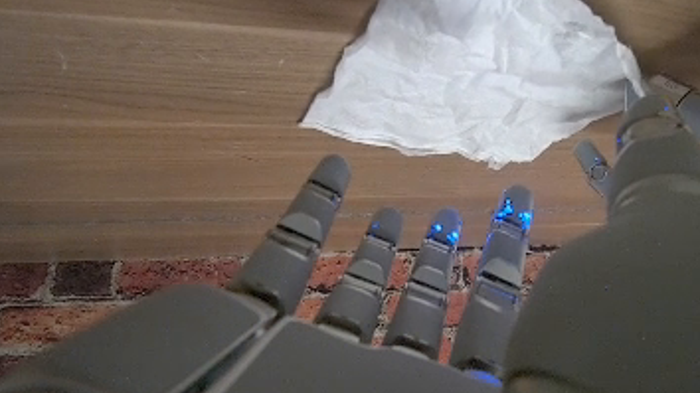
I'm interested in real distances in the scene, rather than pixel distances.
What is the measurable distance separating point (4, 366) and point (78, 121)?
2.081ft

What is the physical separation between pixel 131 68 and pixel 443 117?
0.590 ft

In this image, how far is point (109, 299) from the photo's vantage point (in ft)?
2.653

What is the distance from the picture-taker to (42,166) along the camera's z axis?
413 mm

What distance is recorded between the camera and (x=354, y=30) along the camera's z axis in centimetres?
23.2

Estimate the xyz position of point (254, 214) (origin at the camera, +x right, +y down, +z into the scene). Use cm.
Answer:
(-10.6, 2.2, 55.7)

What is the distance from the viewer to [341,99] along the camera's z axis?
0.947 feet

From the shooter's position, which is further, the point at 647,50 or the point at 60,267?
the point at 60,267

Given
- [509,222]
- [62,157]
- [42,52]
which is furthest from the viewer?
[62,157]

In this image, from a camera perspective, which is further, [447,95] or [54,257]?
[54,257]

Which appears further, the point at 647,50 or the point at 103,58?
the point at 103,58

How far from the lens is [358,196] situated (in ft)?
1.643

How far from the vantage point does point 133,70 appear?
0.899 ft

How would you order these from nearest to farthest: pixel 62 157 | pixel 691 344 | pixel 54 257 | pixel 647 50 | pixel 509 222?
1. pixel 691 344
2. pixel 509 222
3. pixel 647 50
4. pixel 62 157
5. pixel 54 257

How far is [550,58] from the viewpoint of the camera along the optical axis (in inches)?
9.32

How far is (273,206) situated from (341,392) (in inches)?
18.77

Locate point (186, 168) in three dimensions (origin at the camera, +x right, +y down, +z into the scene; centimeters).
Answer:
(-13.1, -1.9, 41.7)

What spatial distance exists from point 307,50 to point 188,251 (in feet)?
1.939

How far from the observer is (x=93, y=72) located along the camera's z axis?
0.911 feet

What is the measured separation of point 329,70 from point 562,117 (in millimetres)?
156

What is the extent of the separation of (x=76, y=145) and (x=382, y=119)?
8.75 inches

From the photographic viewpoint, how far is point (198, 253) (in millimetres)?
790

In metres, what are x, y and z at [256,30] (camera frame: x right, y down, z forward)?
(-0.042, -0.073, 0.237)
